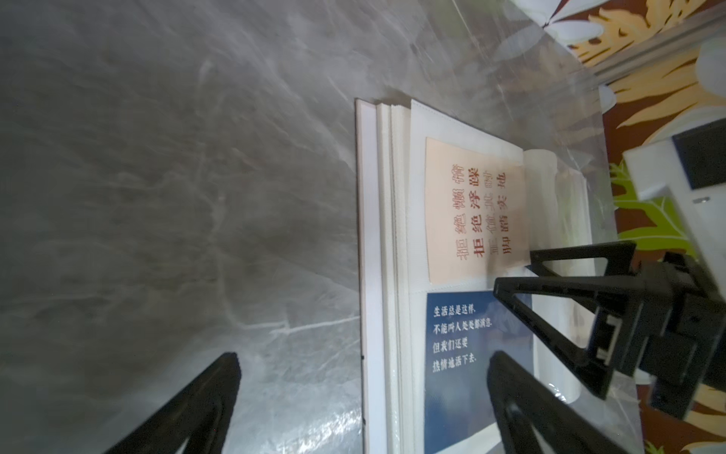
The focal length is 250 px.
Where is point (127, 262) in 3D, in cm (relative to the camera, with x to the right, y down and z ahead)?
(-9.1, 1.4, 9.9)

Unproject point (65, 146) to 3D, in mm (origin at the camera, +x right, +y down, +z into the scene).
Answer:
(-108, -27, 92)

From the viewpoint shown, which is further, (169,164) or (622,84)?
(622,84)

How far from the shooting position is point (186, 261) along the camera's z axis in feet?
0.358

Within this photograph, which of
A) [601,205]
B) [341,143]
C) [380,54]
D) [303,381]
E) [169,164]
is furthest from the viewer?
[601,205]

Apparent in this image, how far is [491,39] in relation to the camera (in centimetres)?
27.2

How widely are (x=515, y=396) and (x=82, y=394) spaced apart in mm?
146

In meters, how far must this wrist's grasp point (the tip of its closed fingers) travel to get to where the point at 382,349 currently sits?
0.065

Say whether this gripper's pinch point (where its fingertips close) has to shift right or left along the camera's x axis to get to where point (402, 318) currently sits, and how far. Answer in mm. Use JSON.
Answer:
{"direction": "right", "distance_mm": 26}

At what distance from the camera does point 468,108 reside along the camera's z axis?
23.5 centimetres

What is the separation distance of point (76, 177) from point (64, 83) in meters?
0.033

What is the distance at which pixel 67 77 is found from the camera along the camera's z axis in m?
0.094

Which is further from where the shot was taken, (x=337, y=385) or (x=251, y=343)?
(x=337, y=385)

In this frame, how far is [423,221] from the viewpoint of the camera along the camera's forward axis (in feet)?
0.591

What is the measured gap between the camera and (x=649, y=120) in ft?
1.552

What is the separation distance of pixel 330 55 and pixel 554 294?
0.667 feet

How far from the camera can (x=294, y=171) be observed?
0.139 meters

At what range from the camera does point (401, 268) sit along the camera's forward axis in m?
0.163

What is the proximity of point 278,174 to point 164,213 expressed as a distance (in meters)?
0.052

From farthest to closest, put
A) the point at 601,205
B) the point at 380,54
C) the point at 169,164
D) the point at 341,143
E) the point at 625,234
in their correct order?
1. the point at 625,234
2. the point at 601,205
3. the point at 380,54
4. the point at 341,143
5. the point at 169,164

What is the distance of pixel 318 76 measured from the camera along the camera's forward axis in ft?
0.499

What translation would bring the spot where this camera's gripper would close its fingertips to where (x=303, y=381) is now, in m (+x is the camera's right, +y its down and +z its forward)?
(-0.030, 0.025, 0.036)

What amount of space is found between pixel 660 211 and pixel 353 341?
0.639 meters

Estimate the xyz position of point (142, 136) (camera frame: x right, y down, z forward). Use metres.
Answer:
(-0.090, -0.034, 0.105)

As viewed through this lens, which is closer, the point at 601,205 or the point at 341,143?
the point at 341,143

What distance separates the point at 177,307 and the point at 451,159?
20.4 cm

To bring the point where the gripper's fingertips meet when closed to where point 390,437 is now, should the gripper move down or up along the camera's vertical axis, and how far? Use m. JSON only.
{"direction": "down", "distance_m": 0.068}
